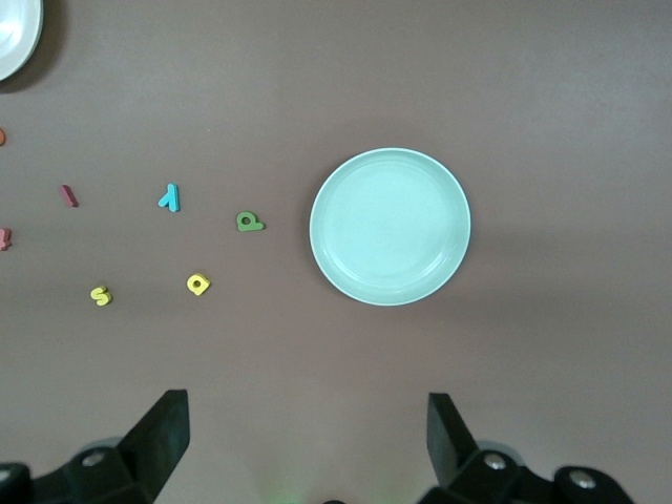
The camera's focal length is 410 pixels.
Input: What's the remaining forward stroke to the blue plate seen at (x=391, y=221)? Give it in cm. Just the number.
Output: 36
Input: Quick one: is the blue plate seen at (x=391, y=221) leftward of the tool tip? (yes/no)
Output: no
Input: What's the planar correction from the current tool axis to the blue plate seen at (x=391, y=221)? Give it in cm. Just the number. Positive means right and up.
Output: (8, 6)
